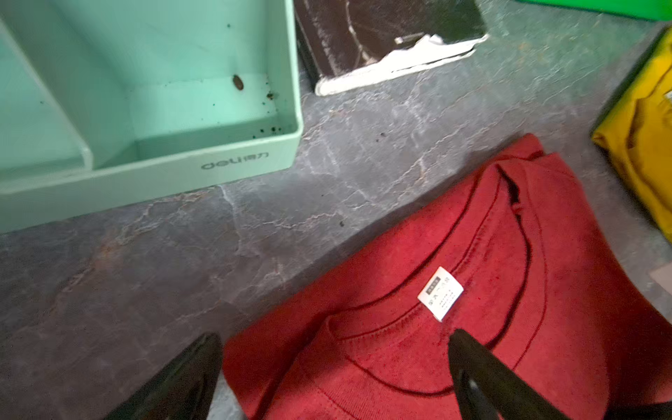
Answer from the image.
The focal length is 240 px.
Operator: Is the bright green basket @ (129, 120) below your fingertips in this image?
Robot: no
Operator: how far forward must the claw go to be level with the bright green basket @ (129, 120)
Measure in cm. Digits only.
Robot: 7.1
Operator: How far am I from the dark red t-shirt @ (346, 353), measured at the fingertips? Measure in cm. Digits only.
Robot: 4.2
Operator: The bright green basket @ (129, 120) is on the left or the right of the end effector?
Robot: left
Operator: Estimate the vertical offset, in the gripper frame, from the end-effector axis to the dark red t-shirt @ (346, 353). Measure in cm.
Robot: 3.7 down
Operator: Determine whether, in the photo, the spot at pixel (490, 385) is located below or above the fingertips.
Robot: below
